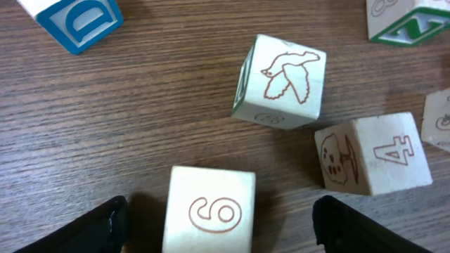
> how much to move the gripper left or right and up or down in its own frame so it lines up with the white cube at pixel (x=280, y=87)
2.3cm right, 4.6cm up.
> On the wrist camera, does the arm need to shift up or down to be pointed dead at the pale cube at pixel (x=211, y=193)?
Up.
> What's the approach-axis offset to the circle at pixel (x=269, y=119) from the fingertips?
Approx. 2.4cm.
